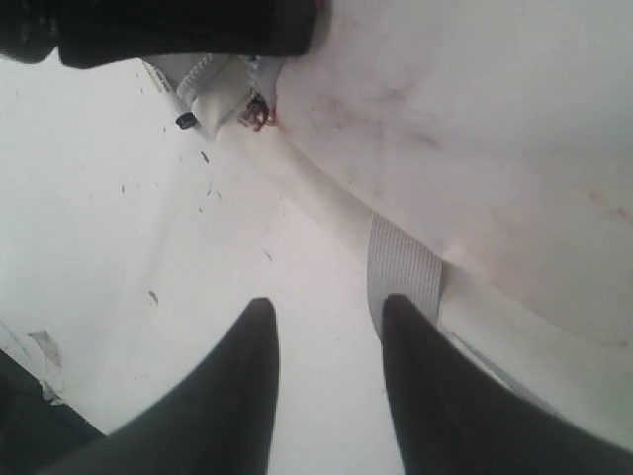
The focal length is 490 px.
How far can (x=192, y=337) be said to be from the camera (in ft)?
1.17

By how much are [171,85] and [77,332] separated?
22.4 centimetres

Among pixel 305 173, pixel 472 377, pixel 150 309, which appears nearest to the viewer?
pixel 472 377

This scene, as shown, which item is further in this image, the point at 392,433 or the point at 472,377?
the point at 392,433

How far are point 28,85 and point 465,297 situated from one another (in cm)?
36.8

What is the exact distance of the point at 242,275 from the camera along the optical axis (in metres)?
0.33

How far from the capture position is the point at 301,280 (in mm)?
313

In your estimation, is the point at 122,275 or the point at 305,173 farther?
the point at 122,275

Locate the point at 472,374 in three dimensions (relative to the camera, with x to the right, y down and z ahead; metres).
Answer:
(0.026, 0.026, 0.082)

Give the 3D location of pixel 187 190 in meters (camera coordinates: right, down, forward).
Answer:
(-0.089, -0.018, 0.341)

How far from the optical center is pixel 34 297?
423 mm

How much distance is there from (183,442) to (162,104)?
1.013ft

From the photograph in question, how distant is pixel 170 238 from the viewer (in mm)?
353

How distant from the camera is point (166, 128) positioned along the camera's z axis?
0.34m

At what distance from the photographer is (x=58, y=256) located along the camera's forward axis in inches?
15.89

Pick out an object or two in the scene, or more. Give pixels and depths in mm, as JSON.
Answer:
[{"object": "grey strap", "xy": [400, 262], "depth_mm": 236}]

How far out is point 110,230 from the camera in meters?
0.38

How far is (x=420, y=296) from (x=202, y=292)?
0.17 m
